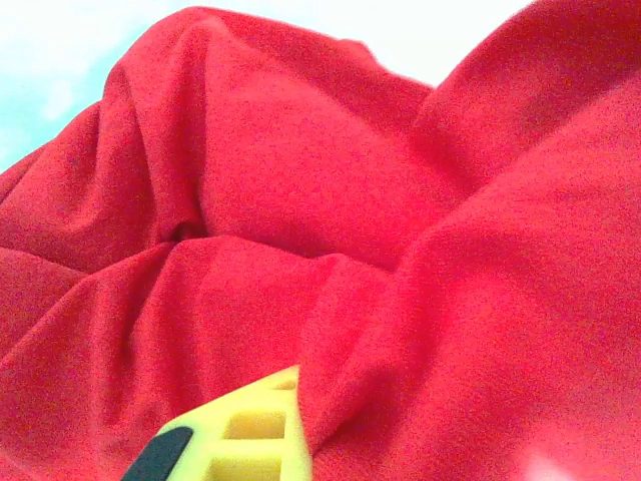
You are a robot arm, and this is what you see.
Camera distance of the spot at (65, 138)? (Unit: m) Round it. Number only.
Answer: 0.17
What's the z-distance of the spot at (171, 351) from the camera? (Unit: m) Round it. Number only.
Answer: 0.13
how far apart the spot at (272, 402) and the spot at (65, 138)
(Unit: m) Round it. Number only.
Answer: 0.16
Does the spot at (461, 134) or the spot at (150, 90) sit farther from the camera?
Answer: spot at (150, 90)
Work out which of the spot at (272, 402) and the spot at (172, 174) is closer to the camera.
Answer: spot at (272, 402)
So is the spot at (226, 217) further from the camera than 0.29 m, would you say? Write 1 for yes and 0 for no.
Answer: 0
